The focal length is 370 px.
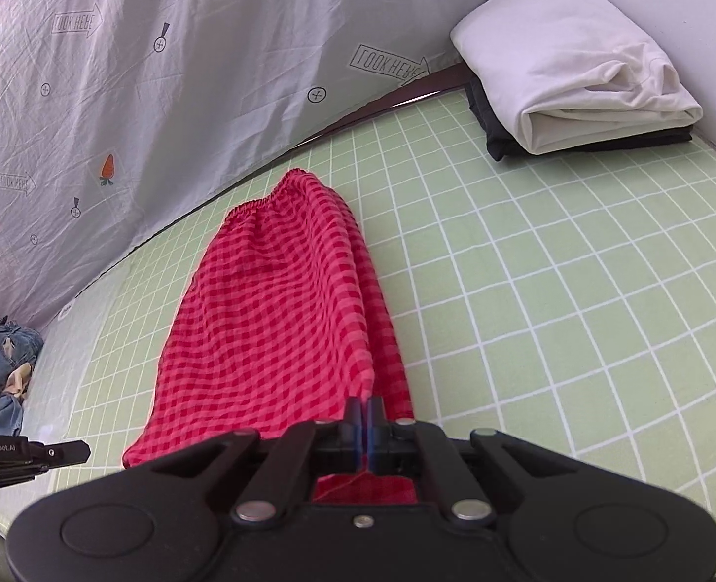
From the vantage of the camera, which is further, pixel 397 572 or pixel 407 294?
pixel 407 294

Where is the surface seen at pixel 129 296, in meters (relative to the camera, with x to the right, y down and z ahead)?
(-0.399, 0.005, 0.554)

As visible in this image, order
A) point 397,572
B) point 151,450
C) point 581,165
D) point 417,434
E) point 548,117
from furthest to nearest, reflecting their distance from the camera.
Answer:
1. point 581,165
2. point 548,117
3. point 151,450
4. point 417,434
5. point 397,572

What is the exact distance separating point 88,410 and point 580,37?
0.782 m

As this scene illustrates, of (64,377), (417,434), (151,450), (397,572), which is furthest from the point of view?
(64,377)

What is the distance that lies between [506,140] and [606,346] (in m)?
0.236

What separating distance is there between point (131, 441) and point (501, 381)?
0.378m

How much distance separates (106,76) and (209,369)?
567mm

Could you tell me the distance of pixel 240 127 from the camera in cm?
56.2

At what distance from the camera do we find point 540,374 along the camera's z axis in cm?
21.3

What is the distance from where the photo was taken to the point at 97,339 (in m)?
0.519

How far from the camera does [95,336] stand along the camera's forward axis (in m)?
0.529

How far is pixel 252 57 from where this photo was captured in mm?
477

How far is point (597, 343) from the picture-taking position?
20.7 centimetres

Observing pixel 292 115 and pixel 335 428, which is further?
pixel 292 115

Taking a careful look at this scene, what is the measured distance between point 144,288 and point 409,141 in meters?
0.475

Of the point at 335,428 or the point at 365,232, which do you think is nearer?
the point at 335,428

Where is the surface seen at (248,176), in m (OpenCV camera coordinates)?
(-0.201, -0.212, 0.633)

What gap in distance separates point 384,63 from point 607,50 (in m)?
0.331

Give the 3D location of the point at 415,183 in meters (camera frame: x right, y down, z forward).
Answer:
(0.065, -0.122, 0.402)

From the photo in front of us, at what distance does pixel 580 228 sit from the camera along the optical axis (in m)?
0.269

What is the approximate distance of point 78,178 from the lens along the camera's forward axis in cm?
56.8

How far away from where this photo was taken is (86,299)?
0.680m
